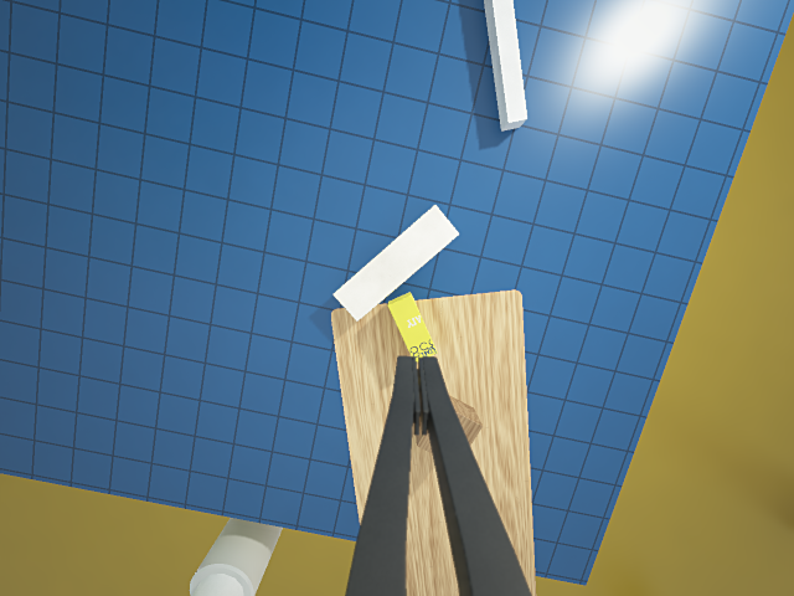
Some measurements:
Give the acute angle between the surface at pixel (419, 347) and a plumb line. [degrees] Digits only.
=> 90
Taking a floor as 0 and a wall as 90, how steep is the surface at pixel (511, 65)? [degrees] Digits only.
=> 0
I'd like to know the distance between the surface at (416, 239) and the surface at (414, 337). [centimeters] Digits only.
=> 11
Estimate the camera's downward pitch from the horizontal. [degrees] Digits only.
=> 82
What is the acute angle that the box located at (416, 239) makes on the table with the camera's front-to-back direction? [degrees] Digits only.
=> 51
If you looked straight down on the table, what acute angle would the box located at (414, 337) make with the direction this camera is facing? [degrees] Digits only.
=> 23
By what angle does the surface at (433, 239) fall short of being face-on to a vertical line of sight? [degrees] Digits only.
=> 0
